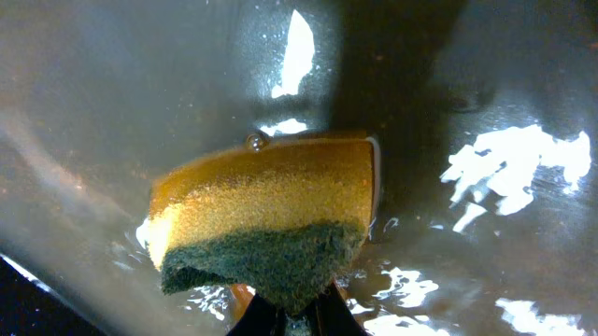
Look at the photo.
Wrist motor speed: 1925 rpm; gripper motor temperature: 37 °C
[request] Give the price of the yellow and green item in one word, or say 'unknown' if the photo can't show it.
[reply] Unknown
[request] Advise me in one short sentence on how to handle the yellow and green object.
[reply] Grip it gently, as squeezing it hard could make liquid run out.
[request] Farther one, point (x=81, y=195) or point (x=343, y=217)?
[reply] point (x=81, y=195)
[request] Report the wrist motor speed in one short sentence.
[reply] The wrist motor speed is 1925 rpm.
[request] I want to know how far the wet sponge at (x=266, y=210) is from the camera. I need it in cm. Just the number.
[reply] 7.2
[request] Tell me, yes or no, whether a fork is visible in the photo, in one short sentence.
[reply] No, there is no fork in view.
